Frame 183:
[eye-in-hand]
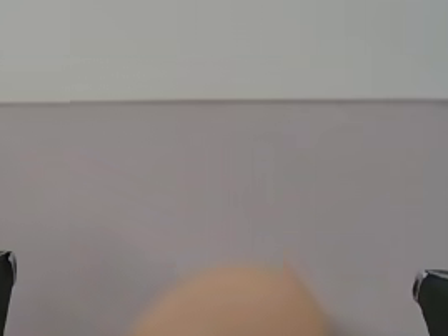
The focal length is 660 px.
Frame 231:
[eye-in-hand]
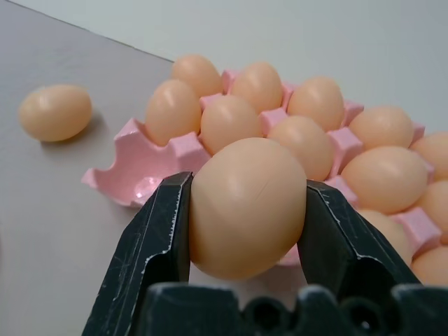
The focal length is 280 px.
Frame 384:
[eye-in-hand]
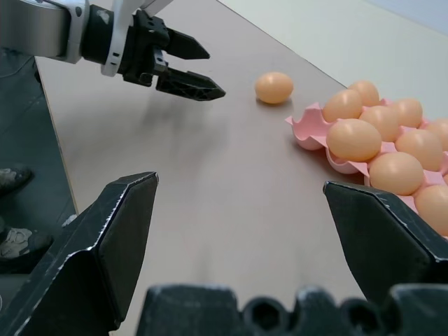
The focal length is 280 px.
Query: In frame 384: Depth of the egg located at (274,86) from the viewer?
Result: 13.2 inches.
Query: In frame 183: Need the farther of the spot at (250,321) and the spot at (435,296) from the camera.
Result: The spot at (250,321).
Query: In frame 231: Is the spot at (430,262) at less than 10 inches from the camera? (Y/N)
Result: Y.
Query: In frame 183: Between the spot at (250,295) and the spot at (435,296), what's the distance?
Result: 1.4 inches.
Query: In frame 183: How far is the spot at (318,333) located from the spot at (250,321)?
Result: 0.6 inches.
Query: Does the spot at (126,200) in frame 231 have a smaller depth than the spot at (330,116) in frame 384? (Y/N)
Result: Y.
